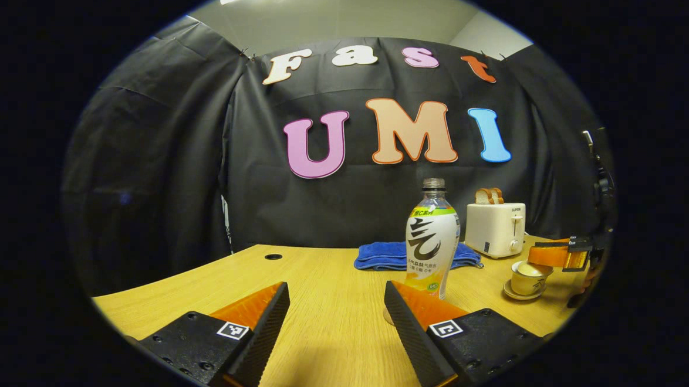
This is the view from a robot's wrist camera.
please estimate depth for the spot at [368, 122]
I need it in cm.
69 centimetres
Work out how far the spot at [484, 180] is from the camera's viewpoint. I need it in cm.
64 centimetres
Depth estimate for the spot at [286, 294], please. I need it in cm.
12 centimetres
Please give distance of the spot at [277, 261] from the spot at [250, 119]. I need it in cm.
68 centimetres
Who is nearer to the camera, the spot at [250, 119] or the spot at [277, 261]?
The spot at [277, 261]
